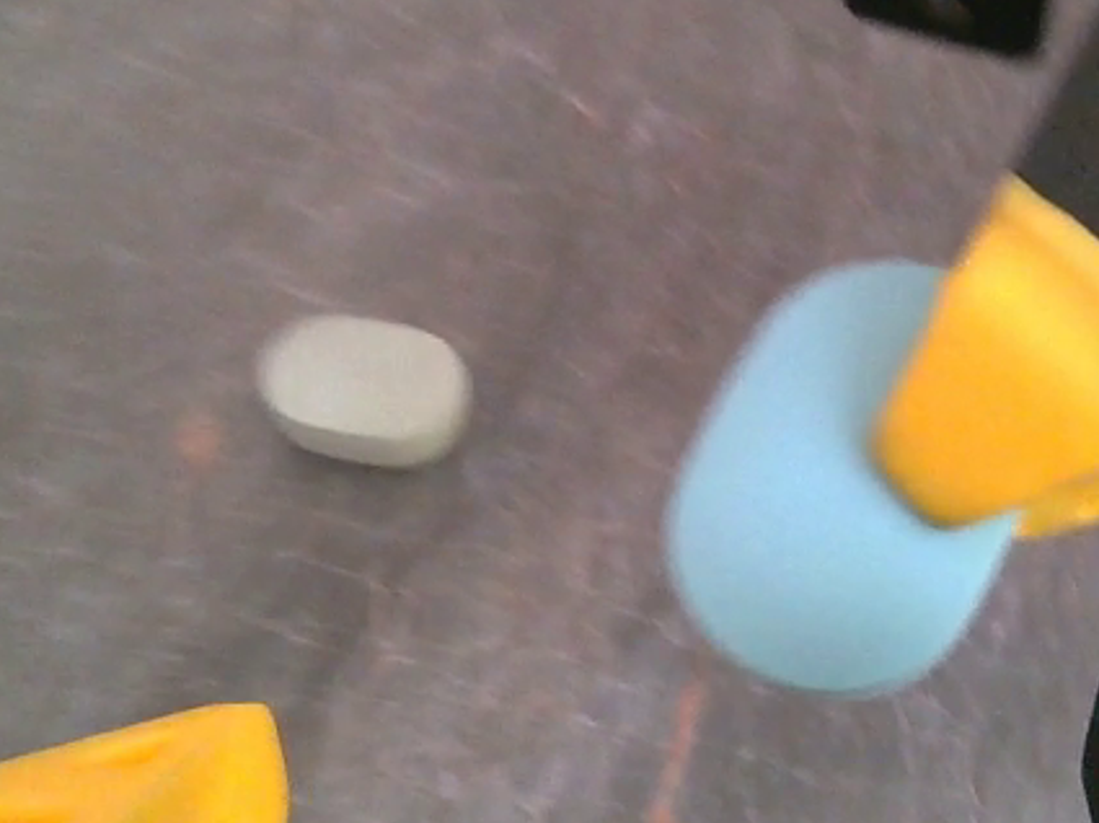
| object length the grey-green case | 6.2cm |
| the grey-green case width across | 4.3cm |
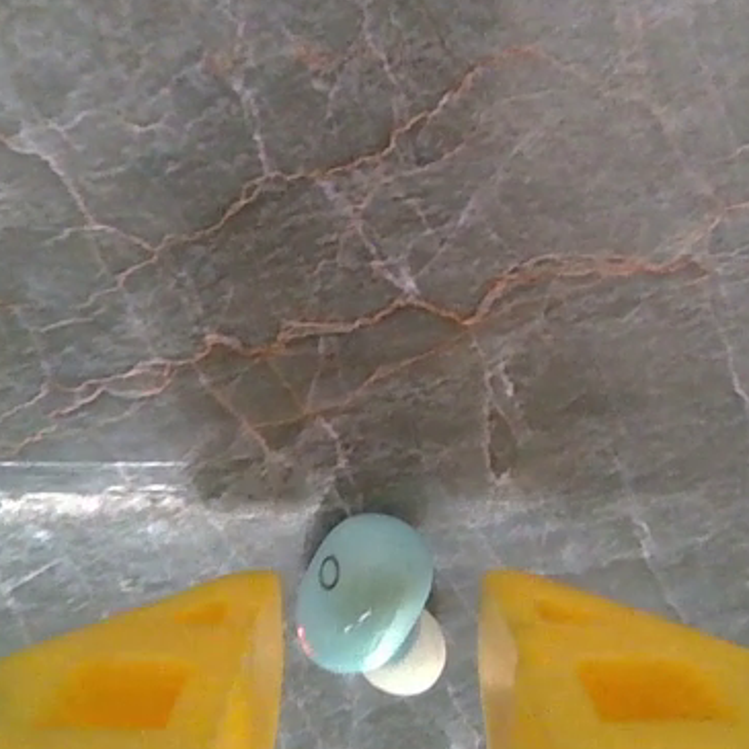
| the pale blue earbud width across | 1.7cm |
